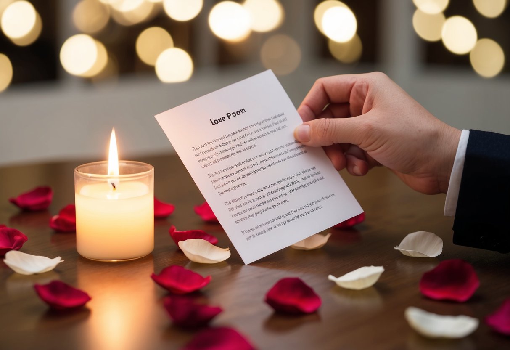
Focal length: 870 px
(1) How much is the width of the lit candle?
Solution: Around 6.2 centimetres.
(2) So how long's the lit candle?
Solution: Around 10.6 centimetres.
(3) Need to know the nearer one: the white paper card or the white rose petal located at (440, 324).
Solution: The white rose petal.
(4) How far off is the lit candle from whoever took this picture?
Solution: Around 70.2 centimetres.
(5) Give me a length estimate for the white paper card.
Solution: Around 15.5 centimetres.
